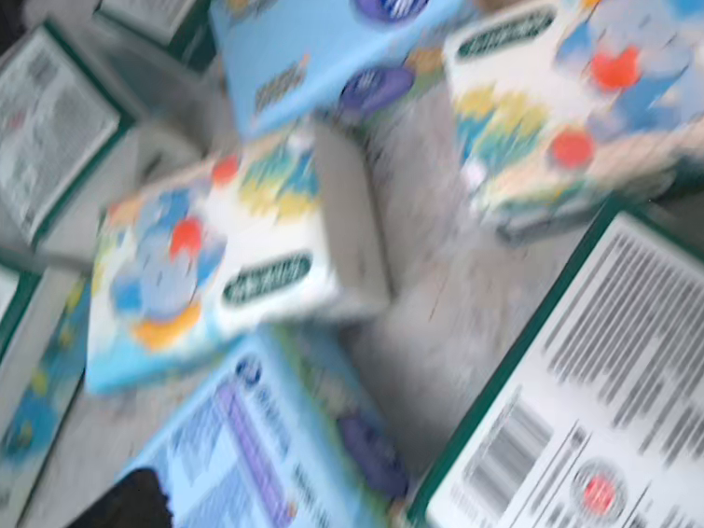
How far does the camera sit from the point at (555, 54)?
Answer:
That's 24.8 centimeters.
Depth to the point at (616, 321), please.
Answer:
The camera is 21.8 centimeters from the point at (616, 321).
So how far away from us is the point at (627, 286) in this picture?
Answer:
The camera is 21.8 centimeters from the point at (627, 286).
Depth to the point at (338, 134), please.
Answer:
33.4 centimeters from the camera.
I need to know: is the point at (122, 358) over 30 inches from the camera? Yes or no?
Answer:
no
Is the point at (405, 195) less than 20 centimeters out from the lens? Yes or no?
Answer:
no
